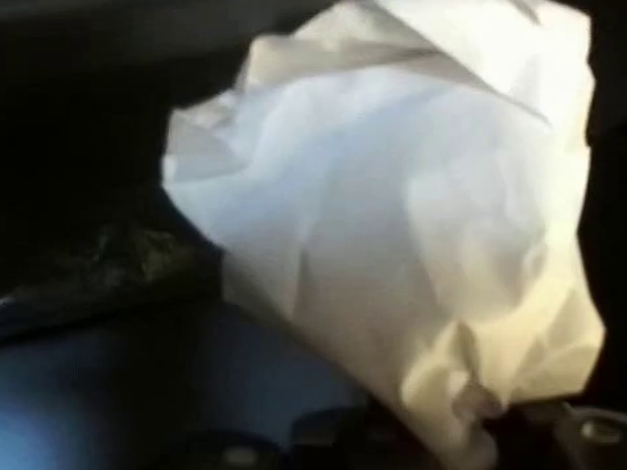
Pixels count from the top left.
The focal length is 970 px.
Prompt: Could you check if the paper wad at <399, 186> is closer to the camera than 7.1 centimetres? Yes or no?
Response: no

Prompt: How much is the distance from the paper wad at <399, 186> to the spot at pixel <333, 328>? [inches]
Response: 0.8 inches

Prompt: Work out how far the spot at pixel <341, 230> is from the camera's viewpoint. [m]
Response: 0.130 metres

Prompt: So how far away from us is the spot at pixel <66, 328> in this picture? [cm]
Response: 55.9 centimetres

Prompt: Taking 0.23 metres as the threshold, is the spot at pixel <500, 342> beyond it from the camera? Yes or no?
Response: no

